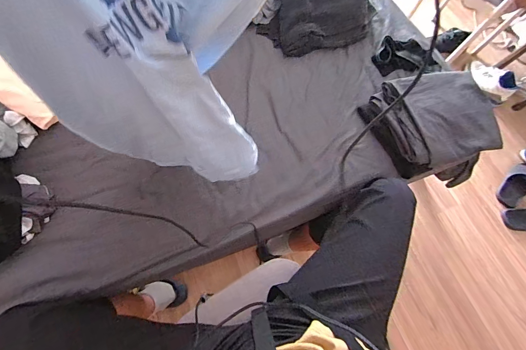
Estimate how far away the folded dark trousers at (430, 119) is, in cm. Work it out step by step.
Endpoints: (377, 141), (489, 98)
True size ≈ 36.1 cm
Size in the image = √((489 - 377)² + (141 - 98)²) = 120 px
Focal length ≈ 290 px
Distance = focal length × true size / size in the image = 290 × 36.1 / 120 = 87.2 cm
